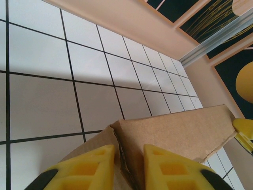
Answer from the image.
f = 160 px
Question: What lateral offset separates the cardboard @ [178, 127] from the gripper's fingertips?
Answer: 48 millimetres to the right

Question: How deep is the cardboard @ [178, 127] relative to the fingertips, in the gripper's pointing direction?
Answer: 50 millimetres

